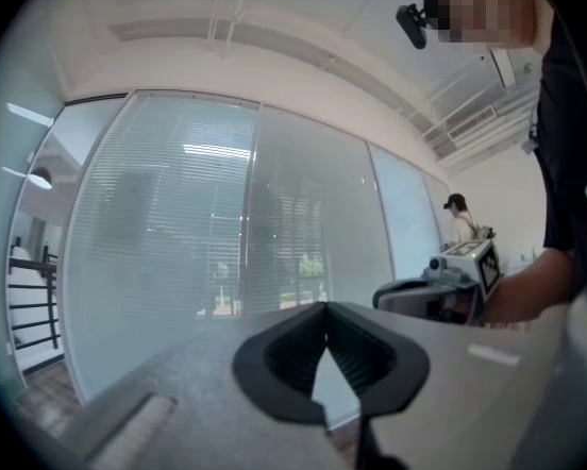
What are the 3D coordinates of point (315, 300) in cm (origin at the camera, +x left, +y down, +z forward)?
(-10.8, 34.4, 80.8)

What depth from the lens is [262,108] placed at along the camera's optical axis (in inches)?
37.43

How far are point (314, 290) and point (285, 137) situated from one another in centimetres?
96.4

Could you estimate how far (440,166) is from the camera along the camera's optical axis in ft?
6.001

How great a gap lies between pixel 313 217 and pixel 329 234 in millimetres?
137

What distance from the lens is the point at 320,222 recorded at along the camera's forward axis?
0.913 meters

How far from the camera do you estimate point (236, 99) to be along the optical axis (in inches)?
34.77

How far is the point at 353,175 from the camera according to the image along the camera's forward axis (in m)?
1.080

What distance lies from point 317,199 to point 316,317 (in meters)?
0.900

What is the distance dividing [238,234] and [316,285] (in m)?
0.470

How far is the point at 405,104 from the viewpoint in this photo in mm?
1503

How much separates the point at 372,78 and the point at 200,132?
2055mm

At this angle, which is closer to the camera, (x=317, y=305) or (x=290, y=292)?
(x=317, y=305)

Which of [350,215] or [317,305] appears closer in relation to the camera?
[317,305]

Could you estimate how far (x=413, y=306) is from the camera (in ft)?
0.429

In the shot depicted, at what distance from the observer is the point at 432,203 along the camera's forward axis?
4.709ft

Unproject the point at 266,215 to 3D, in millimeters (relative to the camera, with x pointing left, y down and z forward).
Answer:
(140, -100, 825)

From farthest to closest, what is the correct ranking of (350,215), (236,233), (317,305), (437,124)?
(437,124) > (350,215) > (236,233) > (317,305)

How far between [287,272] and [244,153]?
70.1 cm

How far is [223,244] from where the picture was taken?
73.6cm

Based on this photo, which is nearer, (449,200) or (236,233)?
(236,233)

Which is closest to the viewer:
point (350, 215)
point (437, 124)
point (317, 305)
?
point (317, 305)

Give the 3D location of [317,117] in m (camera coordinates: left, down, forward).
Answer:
(-0.167, -0.930, 1.075)
